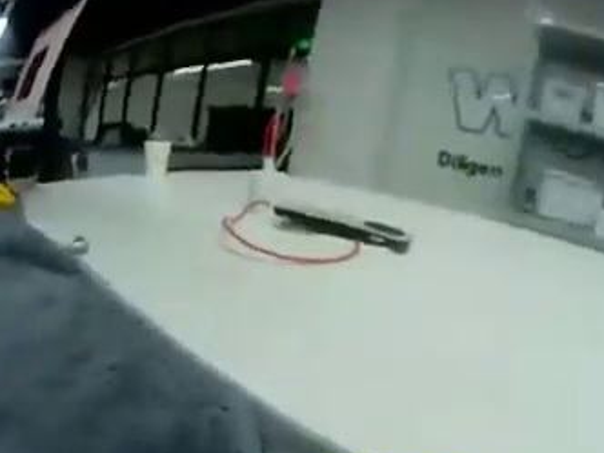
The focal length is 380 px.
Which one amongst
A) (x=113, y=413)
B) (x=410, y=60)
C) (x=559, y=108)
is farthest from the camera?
(x=410, y=60)

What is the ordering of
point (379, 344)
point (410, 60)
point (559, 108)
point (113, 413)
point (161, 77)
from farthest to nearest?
point (161, 77), point (410, 60), point (559, 108), point (379, 344), point (113, 413)

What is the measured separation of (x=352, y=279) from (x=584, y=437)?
21.0cm

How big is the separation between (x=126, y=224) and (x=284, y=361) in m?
0.307

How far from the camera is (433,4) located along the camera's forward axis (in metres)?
2.184

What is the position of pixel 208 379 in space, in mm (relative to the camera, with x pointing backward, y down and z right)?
(-147, 61, -41)

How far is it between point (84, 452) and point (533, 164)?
2.291 m

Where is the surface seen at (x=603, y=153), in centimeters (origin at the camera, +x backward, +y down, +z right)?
(-167.8, -49.7, 165.6)

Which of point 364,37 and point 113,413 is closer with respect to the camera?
point 113,413

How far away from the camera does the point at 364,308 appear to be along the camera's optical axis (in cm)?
24.7

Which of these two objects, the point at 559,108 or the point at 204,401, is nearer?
the point at 204,401

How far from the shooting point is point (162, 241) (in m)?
0.356

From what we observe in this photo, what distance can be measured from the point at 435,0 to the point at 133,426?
276.5cm

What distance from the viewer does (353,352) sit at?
0.618 feet

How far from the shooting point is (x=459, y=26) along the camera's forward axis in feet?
6.948

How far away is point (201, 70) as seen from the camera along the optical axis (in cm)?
370.0

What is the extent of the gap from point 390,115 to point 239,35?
1998 mm

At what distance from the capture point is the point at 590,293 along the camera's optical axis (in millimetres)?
349

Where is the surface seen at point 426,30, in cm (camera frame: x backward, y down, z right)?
(-222.5, -133.4, 73.6)

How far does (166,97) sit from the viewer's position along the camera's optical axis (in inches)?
156.76

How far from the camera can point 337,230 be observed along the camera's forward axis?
44.4 cm

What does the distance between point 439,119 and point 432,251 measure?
206.2 cm

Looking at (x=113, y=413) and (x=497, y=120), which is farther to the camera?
(x=497, y=120)
